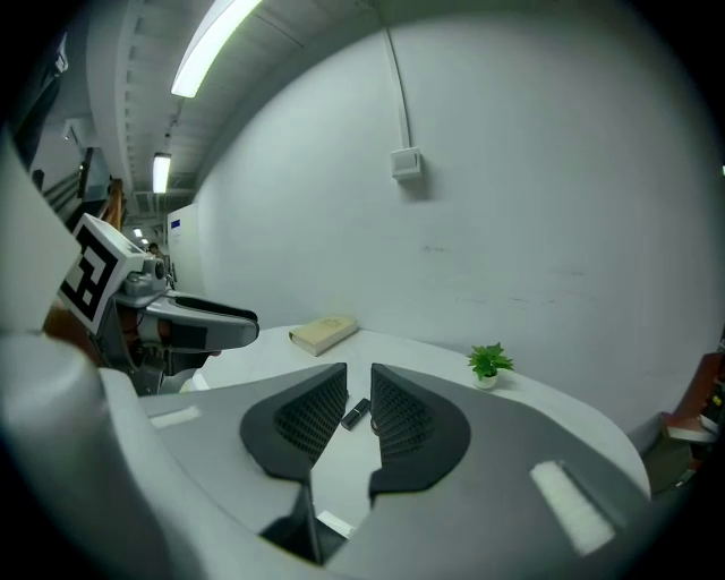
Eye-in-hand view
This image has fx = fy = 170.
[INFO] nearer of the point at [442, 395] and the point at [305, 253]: The point at [442, 395]
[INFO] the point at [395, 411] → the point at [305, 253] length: 78.4 cm
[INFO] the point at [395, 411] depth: 8.1 cm
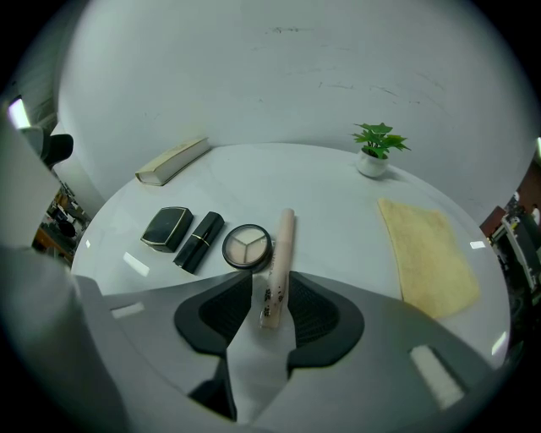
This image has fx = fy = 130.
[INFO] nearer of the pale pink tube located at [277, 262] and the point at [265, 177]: The pale pink tube located at [277, 262]
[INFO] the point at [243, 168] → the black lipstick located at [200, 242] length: 18.9 cm
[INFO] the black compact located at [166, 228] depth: 14.1 cm
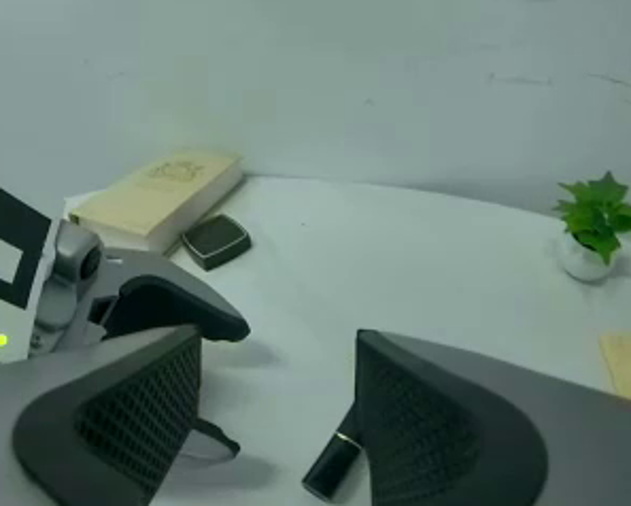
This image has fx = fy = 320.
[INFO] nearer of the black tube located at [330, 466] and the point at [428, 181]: The black tube located at [330, 466]
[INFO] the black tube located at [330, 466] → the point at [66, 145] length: 76.7 cm
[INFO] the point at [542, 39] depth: 30.1 cm
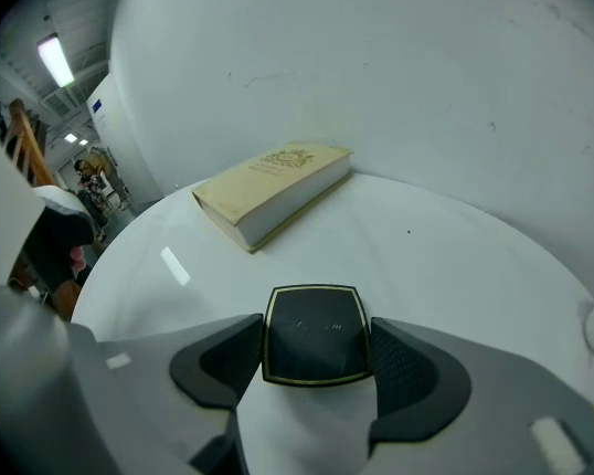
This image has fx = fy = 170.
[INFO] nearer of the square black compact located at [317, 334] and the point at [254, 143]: The square black compact located at [317, 334]
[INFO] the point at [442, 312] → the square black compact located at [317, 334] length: 11.4 cm
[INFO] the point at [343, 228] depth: 19.3 cm
